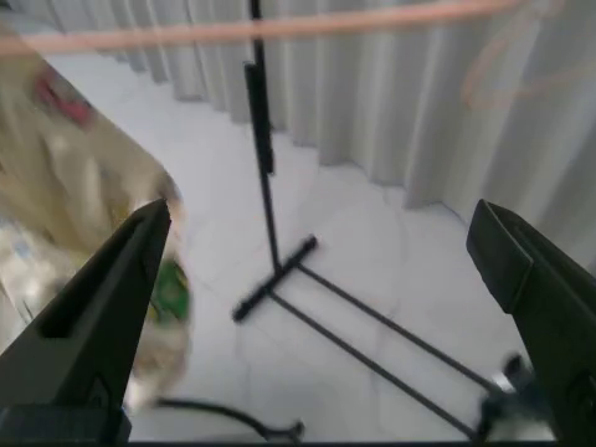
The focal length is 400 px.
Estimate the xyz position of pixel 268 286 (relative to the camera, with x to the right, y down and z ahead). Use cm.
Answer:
(-9.4, 20.0, 127.8)

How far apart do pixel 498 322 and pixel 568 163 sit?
0.491 m

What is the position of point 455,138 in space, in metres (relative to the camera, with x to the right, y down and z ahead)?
(0.514, -0.278, 1.320)

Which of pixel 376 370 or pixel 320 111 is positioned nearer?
pixel 376 370

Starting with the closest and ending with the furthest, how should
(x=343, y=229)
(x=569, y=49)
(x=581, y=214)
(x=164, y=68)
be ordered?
(x=569, y=49) → (x=581, y=214) → (x=343, y=229) → (x=164, y=68)

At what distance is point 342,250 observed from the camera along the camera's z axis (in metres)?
1.412

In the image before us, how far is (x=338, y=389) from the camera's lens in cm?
108.6

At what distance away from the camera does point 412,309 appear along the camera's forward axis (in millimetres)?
1245

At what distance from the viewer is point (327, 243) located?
1.431 m

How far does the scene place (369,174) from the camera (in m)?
1.631

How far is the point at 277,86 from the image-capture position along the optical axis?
5.632ft

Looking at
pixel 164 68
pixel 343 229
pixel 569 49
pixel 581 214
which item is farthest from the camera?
pixel 164 68

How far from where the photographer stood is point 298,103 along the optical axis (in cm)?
167.8

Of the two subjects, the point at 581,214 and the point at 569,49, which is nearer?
the point at 569,49

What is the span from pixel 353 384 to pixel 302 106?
110.3 centimetres

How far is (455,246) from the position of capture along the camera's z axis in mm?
1402

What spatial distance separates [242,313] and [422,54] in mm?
962

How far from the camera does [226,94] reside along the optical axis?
1.872 m

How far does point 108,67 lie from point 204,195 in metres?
1.351

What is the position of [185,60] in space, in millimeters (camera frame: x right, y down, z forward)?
(-557, -808, 1968)

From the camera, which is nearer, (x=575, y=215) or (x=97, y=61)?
(x=575, y=215)

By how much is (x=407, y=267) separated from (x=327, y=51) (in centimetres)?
79.9

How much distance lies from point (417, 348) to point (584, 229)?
0.597 meters
